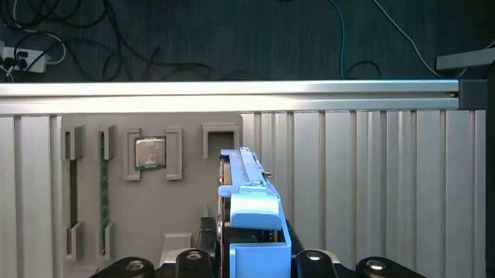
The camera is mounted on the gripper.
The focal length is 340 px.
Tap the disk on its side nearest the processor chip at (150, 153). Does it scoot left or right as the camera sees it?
Right.

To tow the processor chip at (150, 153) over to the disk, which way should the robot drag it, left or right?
Right.

